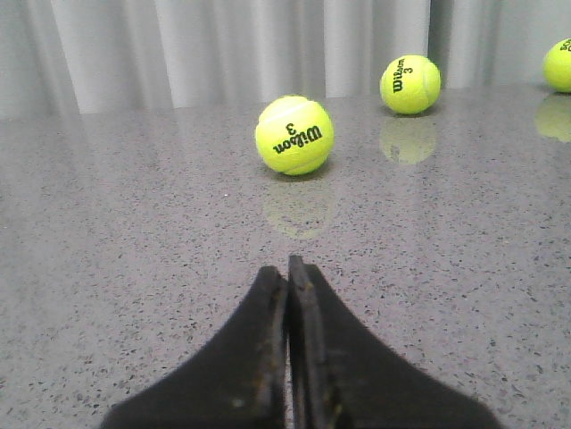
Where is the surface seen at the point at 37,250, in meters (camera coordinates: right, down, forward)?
(-0.167, 0.036, 0.299)

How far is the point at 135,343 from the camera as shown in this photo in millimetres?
211

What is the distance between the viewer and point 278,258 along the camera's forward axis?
26.5cm

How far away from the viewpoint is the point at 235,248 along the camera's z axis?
0.280m

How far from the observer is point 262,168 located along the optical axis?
40.3 cm

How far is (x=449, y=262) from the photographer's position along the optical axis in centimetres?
25.1

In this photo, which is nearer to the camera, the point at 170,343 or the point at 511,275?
the point at 170,343

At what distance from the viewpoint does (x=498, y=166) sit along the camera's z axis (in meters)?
0.367

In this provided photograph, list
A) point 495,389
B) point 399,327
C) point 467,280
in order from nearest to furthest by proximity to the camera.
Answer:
point 495,389 < point 399,327 < point 467,280

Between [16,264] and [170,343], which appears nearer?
[170,343]

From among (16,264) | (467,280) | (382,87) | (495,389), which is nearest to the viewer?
(495,389)

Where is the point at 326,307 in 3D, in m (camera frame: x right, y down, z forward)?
(0.008, 0.022, 0.088)

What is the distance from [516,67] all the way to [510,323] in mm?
548

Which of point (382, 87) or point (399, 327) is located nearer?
point (399, 327)

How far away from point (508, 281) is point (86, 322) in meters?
0.220

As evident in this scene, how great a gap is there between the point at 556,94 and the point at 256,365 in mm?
621

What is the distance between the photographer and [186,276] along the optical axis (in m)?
0.256

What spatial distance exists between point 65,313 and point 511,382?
21.6 centimetres

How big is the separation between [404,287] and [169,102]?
0.523 metres

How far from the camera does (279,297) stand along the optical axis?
94mm

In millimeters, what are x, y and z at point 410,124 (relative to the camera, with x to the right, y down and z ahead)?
(139, -80, 489)

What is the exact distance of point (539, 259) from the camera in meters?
0.248

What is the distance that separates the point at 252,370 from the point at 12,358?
196mm
